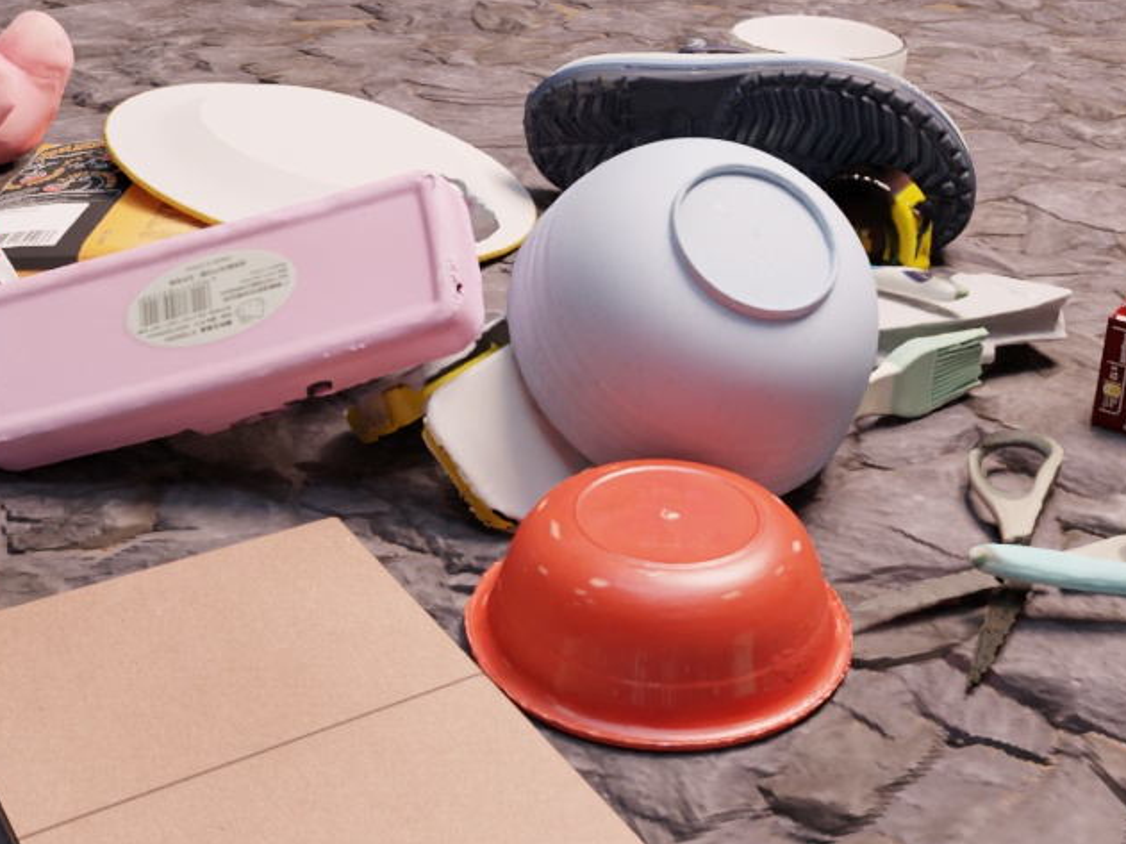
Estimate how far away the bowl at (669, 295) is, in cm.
62.4
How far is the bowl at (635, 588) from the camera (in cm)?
54.4
